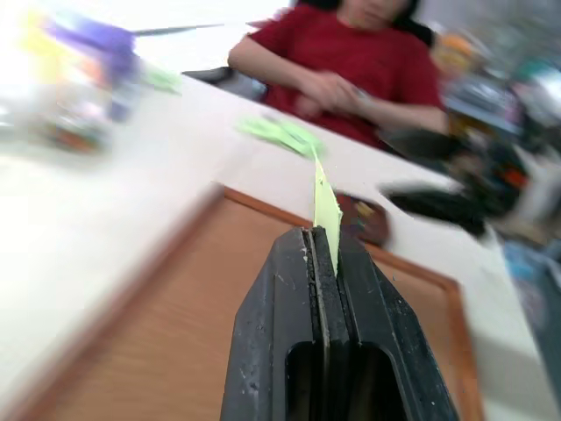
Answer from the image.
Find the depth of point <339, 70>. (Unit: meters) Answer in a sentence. The estimated depth of point <339, 70> from the camera is 0.851 meters.
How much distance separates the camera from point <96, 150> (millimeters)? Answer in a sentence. The range from the camera to point <96, 150> is 365 millimeters.
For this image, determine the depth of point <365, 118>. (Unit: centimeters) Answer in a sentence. Point <365, 118> lies at roughly 82.8 centimeters from the camera.
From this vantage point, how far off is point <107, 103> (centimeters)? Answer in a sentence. The distance from the camera to point <107, 103> is 43.8 centimeters.
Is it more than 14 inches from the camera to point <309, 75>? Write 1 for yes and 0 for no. 1
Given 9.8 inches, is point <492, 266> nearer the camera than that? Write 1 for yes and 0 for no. 0
